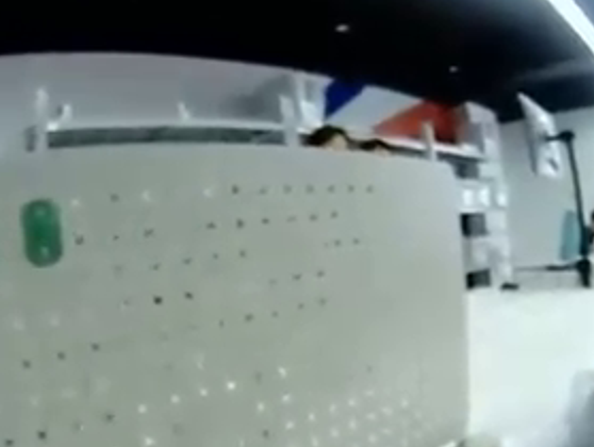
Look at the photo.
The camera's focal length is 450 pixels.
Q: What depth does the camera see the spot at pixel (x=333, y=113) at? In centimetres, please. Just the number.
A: 392
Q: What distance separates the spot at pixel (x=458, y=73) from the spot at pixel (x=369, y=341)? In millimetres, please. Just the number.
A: 4326
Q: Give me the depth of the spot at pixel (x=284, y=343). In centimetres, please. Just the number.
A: 37
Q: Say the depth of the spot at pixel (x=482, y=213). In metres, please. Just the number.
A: 4.20
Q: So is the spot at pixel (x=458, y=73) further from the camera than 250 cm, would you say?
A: Yes.
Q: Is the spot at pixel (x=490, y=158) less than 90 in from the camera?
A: No.
